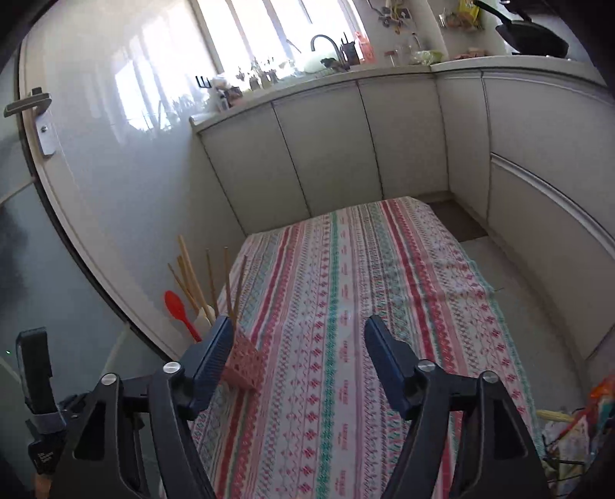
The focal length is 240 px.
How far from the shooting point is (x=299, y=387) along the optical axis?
335 mm

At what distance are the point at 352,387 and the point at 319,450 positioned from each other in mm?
110

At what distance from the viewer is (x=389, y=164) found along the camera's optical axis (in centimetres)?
104.8

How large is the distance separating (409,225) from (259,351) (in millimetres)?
477

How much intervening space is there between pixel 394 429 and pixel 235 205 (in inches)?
48.66

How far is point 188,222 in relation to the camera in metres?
0.865

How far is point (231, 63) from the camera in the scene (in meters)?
1.217

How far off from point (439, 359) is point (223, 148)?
3.914ft

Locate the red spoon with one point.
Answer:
[178,307]

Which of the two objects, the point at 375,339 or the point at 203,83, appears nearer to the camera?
the point at 375,339

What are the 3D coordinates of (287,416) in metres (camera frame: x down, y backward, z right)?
(0.238, -0.300, -0.019)

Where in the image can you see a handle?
(40, 100)

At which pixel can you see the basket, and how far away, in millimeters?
[244,363], 338 millimeters

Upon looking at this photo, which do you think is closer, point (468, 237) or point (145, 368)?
point (145, 368)

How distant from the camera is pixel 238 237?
4.158 feet

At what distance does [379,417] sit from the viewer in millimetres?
260

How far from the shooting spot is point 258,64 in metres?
1.210

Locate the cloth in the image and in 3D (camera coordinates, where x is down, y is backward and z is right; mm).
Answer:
(346,288), at (61, -483, 96)

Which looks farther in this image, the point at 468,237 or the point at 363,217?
the point at 468,237

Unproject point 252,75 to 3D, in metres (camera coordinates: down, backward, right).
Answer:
(-1.282, -1.250, -0.329)

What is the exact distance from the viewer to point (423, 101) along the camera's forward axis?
2.717 feet
